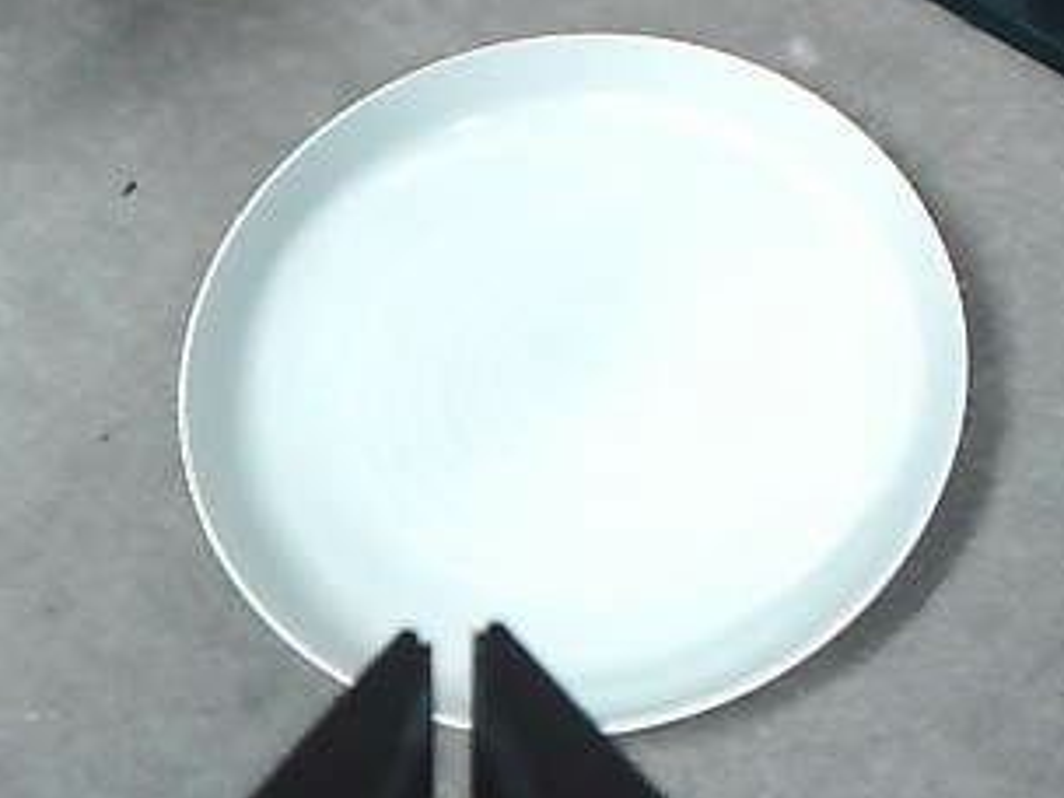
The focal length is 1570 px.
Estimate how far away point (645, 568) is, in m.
0.358
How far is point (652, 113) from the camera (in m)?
0.414
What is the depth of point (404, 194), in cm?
41.9
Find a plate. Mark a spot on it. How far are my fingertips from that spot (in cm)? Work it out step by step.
Where the fingertips would meet: pixel (456, 679), depth: about 12.3 cm
Plate: pixel (575, 348), depth: about 38.8 cm
Forward = object depth - fingertip depth = 38.8 - 12.3 = 26.5 cm
Right of the fingertips: about 3.2 cm
Down from the fingertips: about -1.8 cm
Distance = sqrt(forward^2 + right^2 + down^2) = sqrt(26.5^2 + 3.2^2 + (-1.8)^2) = 26.8 cm
